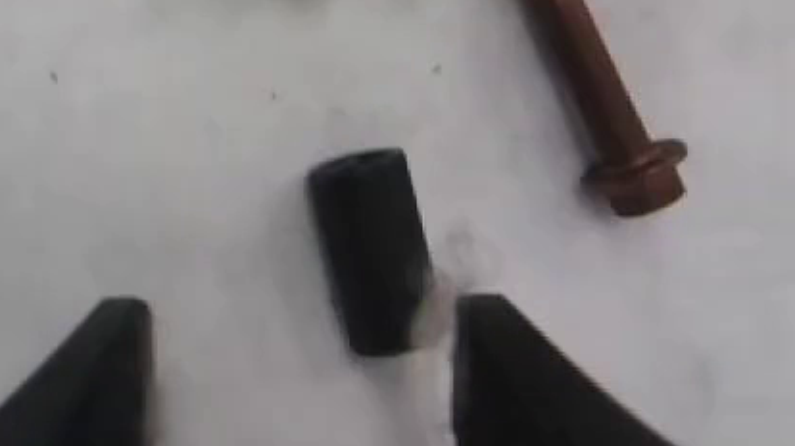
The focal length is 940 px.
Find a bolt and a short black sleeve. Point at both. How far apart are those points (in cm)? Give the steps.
Bolt: at (577, 41), depth ≈ 18.4 cm
Short black sleeve: at (371, 250), depth ≈ 16.7 cm
Difference in the image plane ≈ 5.6 cm
Depth difference = 18.4 − 16.7 = 1.7 cm
Straight-line distance = √(difference in the image plane² + depth difference²) = √(5.6² + 1.7²) = 5.9 cm
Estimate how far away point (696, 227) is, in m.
0.21
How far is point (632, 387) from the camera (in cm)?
20.9
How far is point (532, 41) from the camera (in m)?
0.20
